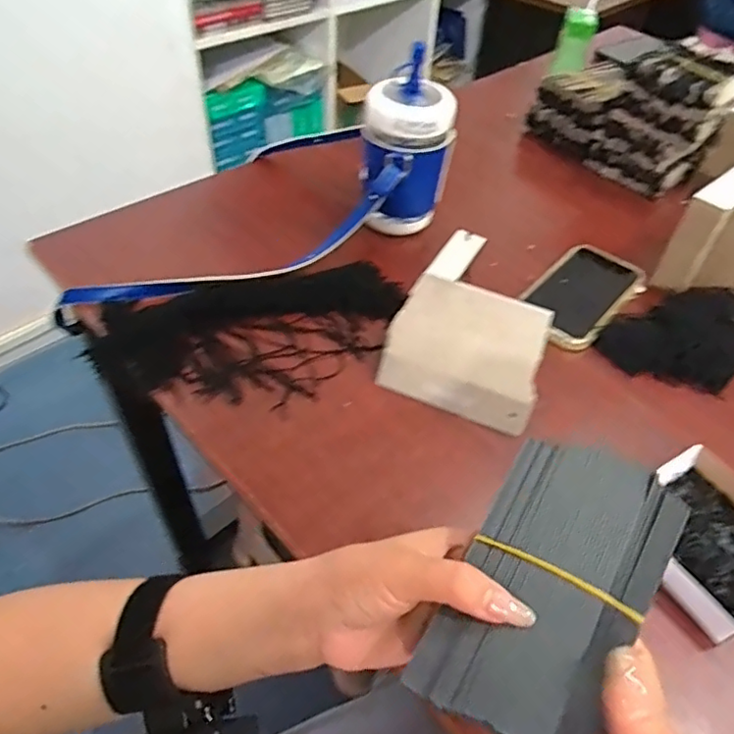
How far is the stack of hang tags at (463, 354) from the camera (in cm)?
51.9
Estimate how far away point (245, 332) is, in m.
0.519
